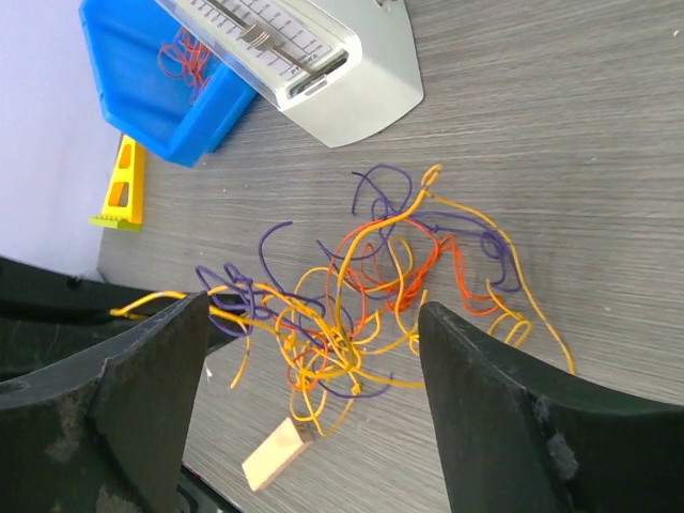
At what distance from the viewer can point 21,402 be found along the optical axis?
2.48 inches

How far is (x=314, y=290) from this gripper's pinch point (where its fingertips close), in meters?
0.232

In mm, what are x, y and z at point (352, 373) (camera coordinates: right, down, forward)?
(7, 87, 344)

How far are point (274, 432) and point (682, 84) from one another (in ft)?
1.150

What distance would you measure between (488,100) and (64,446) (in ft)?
0.995

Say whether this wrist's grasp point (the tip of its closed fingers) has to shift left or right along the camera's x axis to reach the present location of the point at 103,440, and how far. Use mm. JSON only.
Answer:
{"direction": "left", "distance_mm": 32}

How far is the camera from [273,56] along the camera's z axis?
0.302m

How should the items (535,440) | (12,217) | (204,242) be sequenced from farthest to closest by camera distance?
(12,217) → (204,242) → (535,440)

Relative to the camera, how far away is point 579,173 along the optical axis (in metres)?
0.264

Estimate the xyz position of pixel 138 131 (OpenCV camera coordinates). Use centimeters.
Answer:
(-19.9, -12.2, 44.1)

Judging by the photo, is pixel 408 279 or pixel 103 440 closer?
pixel 103 440

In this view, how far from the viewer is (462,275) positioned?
30.0cm

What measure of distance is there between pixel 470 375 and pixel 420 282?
0.219m

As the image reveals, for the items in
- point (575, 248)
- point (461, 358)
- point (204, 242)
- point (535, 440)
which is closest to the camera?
point (535, 440)

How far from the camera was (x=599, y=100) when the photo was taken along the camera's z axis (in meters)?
0.262

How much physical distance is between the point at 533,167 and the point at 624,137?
4.7 centimetres

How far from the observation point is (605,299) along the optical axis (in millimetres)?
248

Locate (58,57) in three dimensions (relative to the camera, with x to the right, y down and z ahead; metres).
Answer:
(-0.417, -0.293, 0.655)

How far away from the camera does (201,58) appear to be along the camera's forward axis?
528 mm

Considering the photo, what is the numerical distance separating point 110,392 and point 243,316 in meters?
0.153

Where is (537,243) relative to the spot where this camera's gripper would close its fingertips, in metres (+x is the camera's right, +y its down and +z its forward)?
(0.123, -0.025, 0.124)

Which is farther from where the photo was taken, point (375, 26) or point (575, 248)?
point (375, 26)

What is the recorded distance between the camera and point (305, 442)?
0.357m

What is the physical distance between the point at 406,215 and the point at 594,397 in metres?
0.260

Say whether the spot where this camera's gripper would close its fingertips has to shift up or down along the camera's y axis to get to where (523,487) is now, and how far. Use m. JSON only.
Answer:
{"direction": "down", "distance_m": 0.021}

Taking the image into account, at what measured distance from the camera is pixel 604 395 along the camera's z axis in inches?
3.00

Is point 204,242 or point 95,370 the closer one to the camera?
point 95,370
